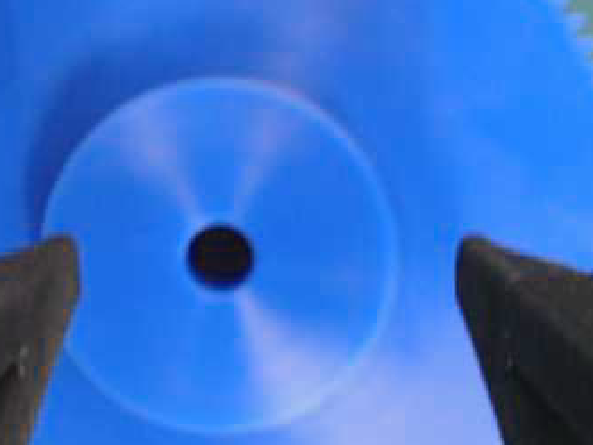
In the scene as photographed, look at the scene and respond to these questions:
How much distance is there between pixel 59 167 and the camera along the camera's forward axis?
18.4 cm

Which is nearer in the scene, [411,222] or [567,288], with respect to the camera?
[567,288]

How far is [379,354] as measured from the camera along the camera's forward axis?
186 millimetres

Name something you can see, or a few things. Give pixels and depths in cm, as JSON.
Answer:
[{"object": "large gear", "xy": [217, 242], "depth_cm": 18.7}]

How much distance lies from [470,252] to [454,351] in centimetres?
4.1

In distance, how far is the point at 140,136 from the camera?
0.181 m

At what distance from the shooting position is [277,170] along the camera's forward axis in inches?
7.18

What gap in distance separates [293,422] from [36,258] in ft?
0.199

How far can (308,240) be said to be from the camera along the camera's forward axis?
0.182 meters

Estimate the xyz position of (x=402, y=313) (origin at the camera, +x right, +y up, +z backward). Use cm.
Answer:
(1.7, -1.5, -18.6)

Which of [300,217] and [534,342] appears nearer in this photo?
[534,342]

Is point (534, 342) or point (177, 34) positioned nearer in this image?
point (534, 342)

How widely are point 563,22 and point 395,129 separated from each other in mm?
33

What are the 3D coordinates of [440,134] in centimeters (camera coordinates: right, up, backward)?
(2.4, 1.4, -18.7)

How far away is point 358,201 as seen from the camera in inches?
7.25

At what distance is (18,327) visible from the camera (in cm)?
13.1

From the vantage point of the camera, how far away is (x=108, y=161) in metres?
0.181
